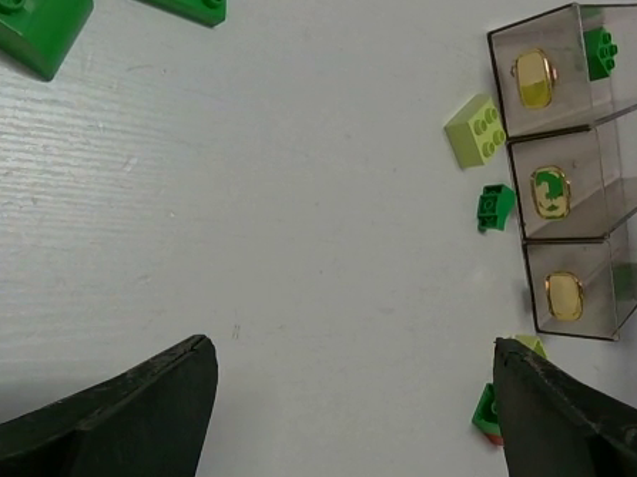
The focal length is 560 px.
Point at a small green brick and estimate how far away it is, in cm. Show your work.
Location: (476, 135)
Edge pixels: (465, 106), (487, 160)
Size in pixels = sqrt((487 - 465)**2 + (160 - 106)**2) = 58 px
True size ~ 3.8 cm
Depth = focal length * true size / size in pixels = 560 * 3.8 / 58 = 36.7 cm
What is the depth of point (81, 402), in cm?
9.6
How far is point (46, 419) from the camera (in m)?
0.09
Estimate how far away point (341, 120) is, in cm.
29.9
